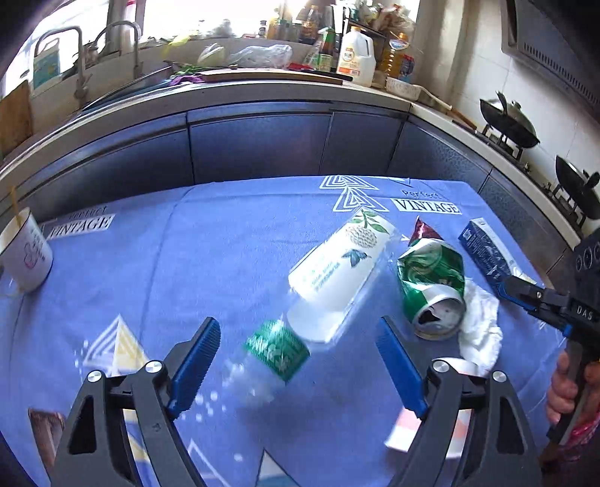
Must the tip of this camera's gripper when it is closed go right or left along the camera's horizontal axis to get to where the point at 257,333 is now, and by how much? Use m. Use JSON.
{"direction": "left", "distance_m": 0.025}

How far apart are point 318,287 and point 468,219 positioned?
39.4 centimetres

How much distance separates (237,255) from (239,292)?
0.046 metres

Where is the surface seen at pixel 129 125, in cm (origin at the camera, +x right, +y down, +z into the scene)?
(-31.2, -24.6, 29.2)

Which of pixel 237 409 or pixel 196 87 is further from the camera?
pixel 196 87

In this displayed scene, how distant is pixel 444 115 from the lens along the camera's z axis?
0.644 m

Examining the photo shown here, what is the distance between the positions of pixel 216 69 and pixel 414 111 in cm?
72.4

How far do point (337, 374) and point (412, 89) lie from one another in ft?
3.222

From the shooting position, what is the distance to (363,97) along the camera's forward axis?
0.543m

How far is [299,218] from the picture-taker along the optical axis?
0.963 feet

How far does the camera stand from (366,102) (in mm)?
561

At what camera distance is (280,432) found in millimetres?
138

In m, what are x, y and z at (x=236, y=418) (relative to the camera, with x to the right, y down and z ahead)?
(-0.046, 0.123, 0.140)

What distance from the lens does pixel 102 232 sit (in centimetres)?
23.8

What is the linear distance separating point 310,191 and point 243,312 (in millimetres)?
215

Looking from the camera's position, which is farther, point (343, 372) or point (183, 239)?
point (183, 239)

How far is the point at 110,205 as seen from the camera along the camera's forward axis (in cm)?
27.7

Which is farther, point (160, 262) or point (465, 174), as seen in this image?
point (465, 174)

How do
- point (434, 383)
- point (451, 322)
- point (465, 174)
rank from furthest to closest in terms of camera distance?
1. point (465, 174)
2. point (451, 322)
3. point (434, 383)

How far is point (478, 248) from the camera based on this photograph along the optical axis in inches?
10.46

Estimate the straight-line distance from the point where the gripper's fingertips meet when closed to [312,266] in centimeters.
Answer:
4.5

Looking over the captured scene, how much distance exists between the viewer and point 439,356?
186 mm

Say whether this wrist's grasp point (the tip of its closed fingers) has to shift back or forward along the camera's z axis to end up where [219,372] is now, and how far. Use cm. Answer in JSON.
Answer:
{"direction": "forward", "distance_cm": 3.1}

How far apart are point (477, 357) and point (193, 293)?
299 mm

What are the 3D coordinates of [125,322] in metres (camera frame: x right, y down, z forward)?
(-0.165, 0.063, 0.170)

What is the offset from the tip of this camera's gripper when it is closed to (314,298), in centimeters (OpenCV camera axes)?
(1.2, -0.8, 1.8)

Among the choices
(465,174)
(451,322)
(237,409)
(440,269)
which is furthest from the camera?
(465,174)
